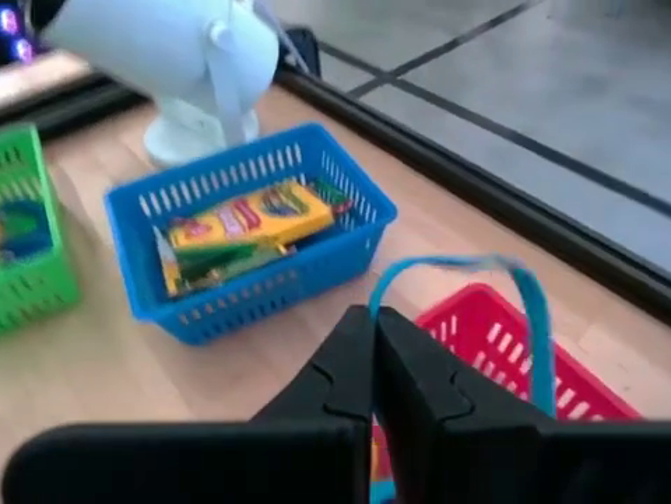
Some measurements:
**Camera-to-point at (204, 247) range, in centimetres?**
27.3 centimetres.

**please estimate depth for the point at (587, 192)
I need it in centimetres.**
155.6 centimetres.

**Nearer to camera: the point at (503, 28), or the point at (617, 259)?**
The point at (617, 259).

